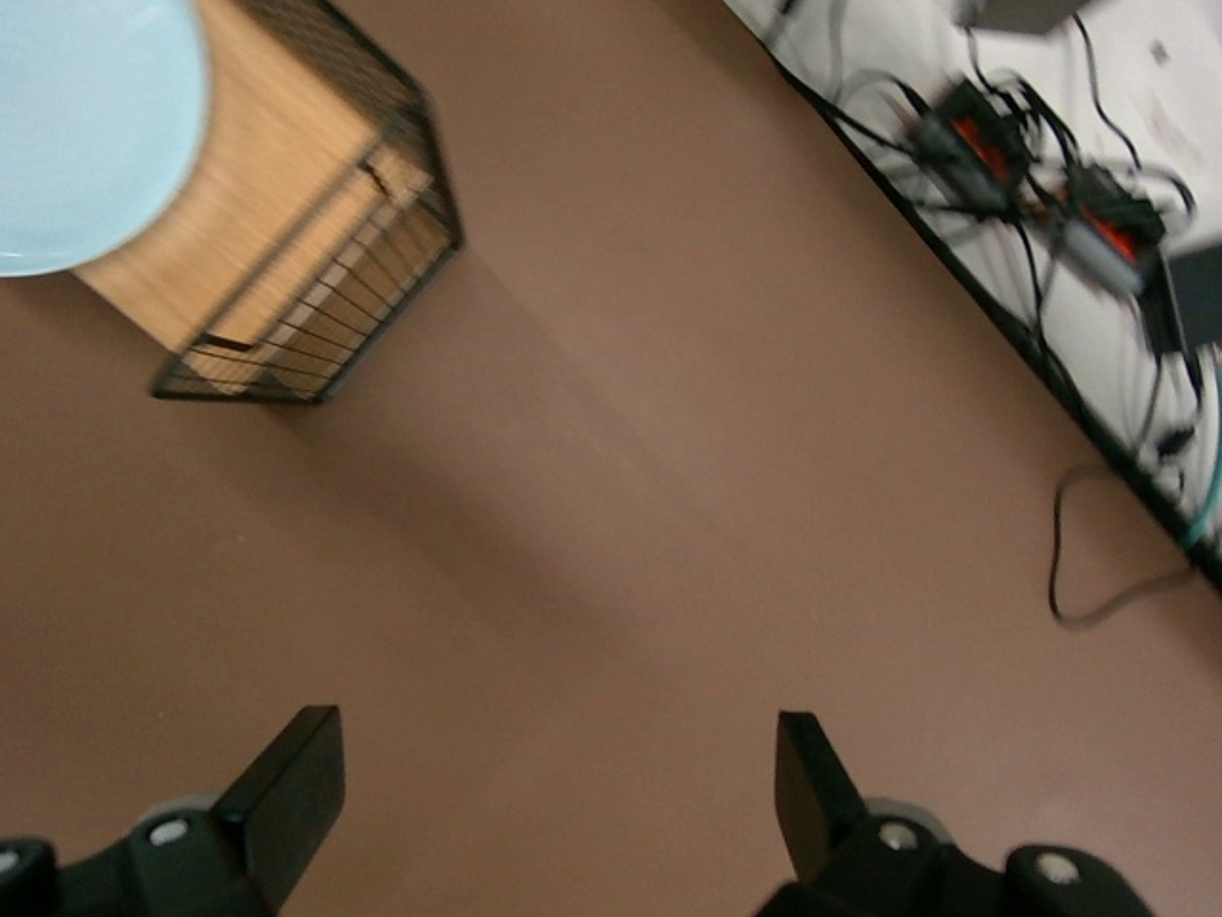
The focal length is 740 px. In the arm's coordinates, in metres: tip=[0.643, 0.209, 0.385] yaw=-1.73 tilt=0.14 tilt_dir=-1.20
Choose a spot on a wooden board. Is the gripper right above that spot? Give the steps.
Wooden board: at (287, 132)
Going straight down, the gripper lands at: (532, 519)
Offset right in the picture ≈ -0.120 m
Offset up in the picture ≈ 0.215 m
Picture right, in the arm's axes = (cos(yaw), sin(yaw)) = (cos(-1.73), sin(-1.73)) = (-0.159, -0.987)
Picture up, in the arm's axes = (-sin(yaw), cos(yaw)) = (0.987, -0.159)
Move = offset right × picture right + offset up × picture up = -0.120 × (-0.159, -0.987) + 0.215 × (0.987, -0.159) = (0.231, 0.084) m
Goal = tip + move = (0.643, 0.209) + (0.231, 0.084) = (0.874, 0.293) m
Length of the move = √(0.231² + 0.084²) = 0.246 m
Lined up (within 0.02 m)? 0.246 ≥ 0.02, so no
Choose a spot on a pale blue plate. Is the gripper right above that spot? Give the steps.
Pale blue plate: at (104, 77)
Going straight down, the gripper lands at: (532, 519)
Offset right in the picture ≈ -0.199 m
Offset up in the picture ≈ 0.234 m
Picture right, in the arm's axes = (cos(yaw), sin(yaw)) = (cos(-1.73), sin(-1.73)) = (-0.159, -0.987)
Picture up, in the arm's axes = (-sin(yaw), cos(yaw)) = (0.987, -0.159)
Move = offset right × picture right + offset up × picture up = -0.199 × (-0.159, -0.987) + 0.234 × (0.987, -0.159) = (0.263, 0.159) m
Goal = tip + move = (0.643, 0.209) + (0.263, 0.159) = (0.906, 0.368) m
Length of the move = √(0.263² + 0.159²) = 0.307 m
Lined up (within 0.02 m)? 0.307 ≥ 0.02, so no
